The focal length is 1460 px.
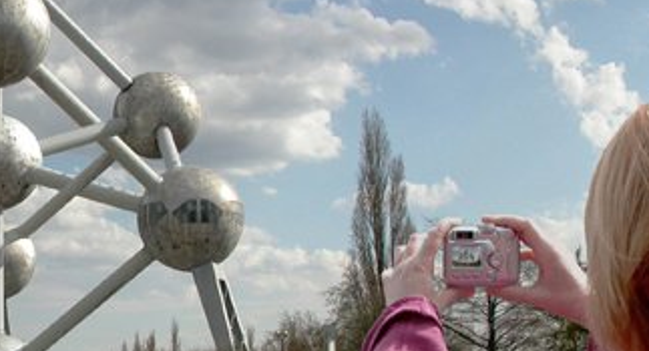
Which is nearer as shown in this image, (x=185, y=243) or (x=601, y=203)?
(x=601, y=203)

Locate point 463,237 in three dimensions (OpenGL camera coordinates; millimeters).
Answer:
(155, -70, -1652)

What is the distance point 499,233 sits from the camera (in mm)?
1667

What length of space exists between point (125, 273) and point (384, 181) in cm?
1001

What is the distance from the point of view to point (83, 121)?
39.0 metres

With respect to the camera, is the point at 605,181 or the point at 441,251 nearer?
the point at 605,181

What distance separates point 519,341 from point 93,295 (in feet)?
42.1

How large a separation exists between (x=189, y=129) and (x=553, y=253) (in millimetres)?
37698

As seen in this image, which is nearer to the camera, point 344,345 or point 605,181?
point 605,181

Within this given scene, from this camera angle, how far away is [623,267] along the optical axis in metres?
1.28

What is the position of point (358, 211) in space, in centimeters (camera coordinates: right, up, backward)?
(102, -108, -4381)

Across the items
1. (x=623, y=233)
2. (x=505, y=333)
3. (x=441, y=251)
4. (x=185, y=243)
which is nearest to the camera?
(x=623, y=233)

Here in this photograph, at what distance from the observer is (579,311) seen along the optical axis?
165 centimetres

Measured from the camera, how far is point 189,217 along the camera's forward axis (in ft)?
115

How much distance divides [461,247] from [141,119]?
3695 cm

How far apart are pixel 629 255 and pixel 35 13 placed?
108ft

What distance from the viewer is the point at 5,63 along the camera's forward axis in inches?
1294

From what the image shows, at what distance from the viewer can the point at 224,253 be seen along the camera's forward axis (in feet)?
120

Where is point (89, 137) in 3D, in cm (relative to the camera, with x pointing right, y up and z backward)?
(-609, 99, -3764)

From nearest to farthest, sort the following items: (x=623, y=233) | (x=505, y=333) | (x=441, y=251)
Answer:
(x=623, y=233), (x=441, y=251), (x=505, y=333)

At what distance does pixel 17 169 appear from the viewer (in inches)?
1417

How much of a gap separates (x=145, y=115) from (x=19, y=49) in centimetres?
595

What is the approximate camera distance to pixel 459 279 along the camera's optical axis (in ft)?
5.31
